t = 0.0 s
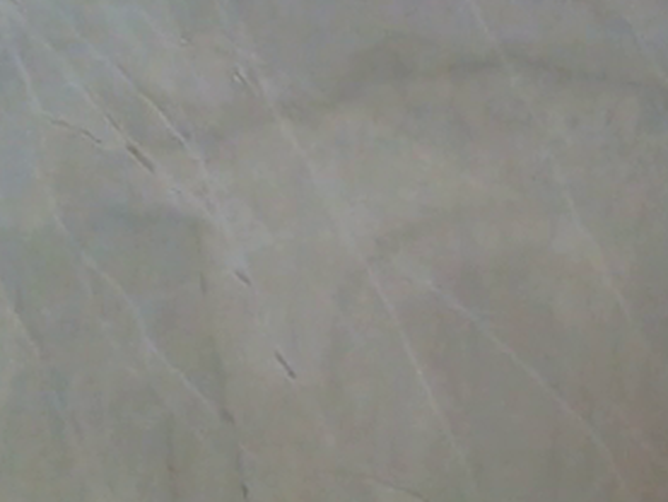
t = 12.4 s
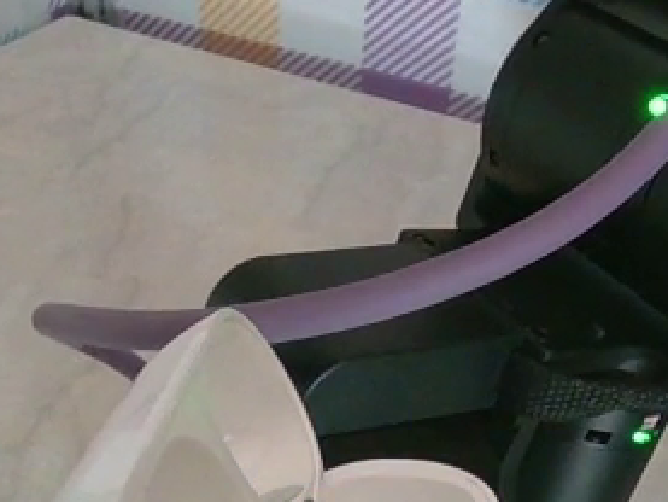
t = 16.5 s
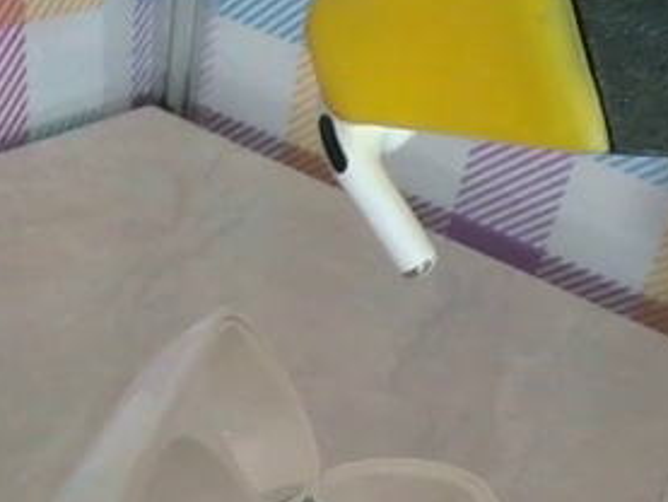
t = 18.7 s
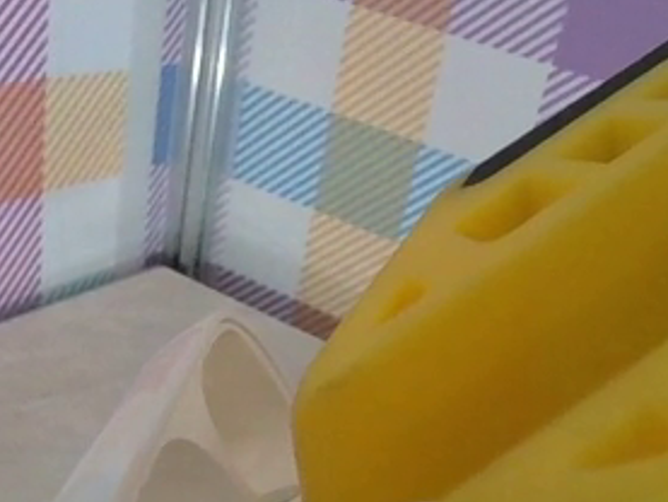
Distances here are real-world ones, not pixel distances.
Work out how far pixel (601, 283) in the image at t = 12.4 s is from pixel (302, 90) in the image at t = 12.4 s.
In the real scene, pixel (601, 283) in the image at t = 12.4 s and pixel (302, 90) in the image at t = 12.4 s are separated by 64.6 cm, point to point.
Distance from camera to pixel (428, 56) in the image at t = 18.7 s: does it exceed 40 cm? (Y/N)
Y
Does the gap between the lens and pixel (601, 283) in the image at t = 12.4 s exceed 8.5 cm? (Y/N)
Y
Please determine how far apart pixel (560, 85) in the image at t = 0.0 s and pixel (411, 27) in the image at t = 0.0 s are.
Pixel (560, 85) in the image at t = 0.0 s and pixel (411, 27) in the image at t = 0.0 s are 2.8 cm apart.
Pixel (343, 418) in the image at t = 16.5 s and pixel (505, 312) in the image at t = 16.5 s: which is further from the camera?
Between pixel (343, 418) in the image at t = 16.5 s and pixel (505, 312) in the image at t = 16.5 s, the more distant from the lens is pixel (505, 312) in the image at t = 16.5 s.
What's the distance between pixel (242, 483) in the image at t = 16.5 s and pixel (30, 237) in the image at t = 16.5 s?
The segment joining pixel (242, 483) in the image at t = 16.5 s and pixel (30, 237) in the image at t = 16.5 s has a length of 59.2 cm.
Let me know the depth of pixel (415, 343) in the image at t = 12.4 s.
The camera is separated from pixel (415, 343) in the image at t = 12.4 s by 16.5 cm.
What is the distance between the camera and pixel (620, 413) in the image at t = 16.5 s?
Pixel (620, 413) in the image at t = 16.5 s sits 58.3 cm from the camera.
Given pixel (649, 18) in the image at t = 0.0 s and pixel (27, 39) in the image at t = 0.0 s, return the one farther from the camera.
Checking pixel (649, 18) in the image at t = 0.0 s against pixel (27, 39) in the image at t = 0.0 s, the farther from the camera turns out to be pixel (649, 18) in the image at t = 0.0 s.
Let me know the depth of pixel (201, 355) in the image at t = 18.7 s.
Relative to the camera, pixel (201, 355) in the image at t = 18.7 s sits at a depth of 8.5 cm.
